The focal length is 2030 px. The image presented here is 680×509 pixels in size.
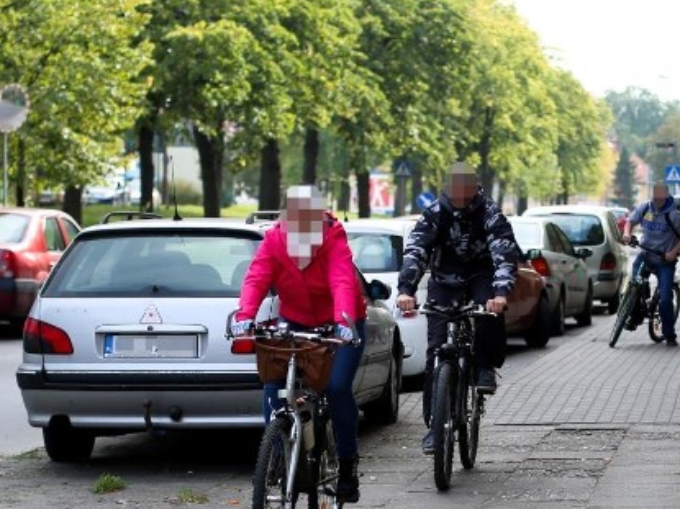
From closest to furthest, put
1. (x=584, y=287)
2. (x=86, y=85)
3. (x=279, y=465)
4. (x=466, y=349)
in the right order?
(x=279, y=465) → (x=466, y=349) → (x=584, y=287) → (x=86, y=85)

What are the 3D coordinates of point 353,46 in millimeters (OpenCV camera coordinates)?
(371, -5886, 57352)

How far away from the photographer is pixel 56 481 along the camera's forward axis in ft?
36.9

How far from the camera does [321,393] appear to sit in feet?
28.3

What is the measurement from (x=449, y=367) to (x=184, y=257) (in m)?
2.00

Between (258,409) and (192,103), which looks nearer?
(258,409)

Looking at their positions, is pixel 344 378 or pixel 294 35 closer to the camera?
pixel 344 378

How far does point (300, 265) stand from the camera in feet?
28.8

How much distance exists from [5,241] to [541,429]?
11281 mm

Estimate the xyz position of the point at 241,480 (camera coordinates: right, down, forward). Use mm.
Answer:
(-548, 1260, 11322)

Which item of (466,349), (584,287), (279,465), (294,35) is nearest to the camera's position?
(279,465)

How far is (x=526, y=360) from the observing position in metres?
20.7

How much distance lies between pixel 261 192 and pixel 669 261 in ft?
117

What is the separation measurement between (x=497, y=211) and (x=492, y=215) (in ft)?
0.11

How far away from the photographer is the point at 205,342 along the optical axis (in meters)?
11.4

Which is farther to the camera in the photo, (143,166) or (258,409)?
(143,166)

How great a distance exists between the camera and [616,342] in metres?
22.7

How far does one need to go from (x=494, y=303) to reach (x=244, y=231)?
191 cm

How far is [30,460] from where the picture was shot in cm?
1214

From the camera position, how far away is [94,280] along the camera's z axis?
38.9 ft

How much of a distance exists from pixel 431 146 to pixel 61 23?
23560mm

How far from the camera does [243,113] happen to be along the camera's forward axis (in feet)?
166

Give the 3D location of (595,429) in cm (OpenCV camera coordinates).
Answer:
(167, 115, 1331)
